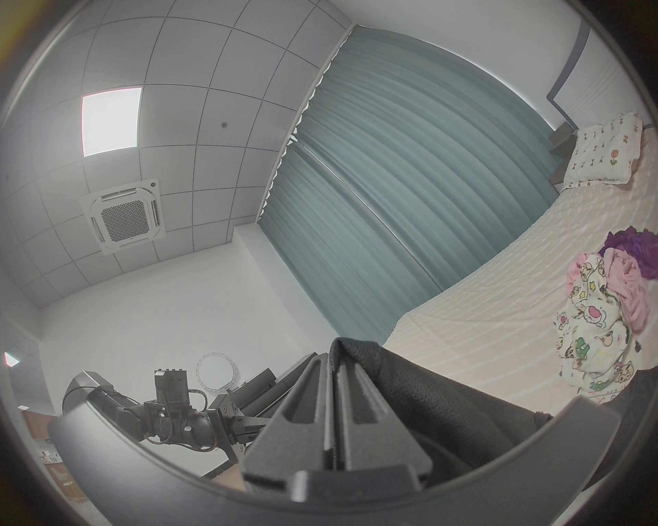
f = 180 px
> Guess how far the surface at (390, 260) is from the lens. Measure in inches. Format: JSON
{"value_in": 70.0}
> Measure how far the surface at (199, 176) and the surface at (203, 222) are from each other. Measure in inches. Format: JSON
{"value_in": 30.6}
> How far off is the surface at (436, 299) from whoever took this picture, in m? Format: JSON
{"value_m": 1.183}
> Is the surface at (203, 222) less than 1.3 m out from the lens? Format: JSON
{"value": false}
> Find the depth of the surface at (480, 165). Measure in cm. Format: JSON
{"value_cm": 101.3}
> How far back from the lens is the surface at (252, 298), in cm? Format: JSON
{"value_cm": 258.0}
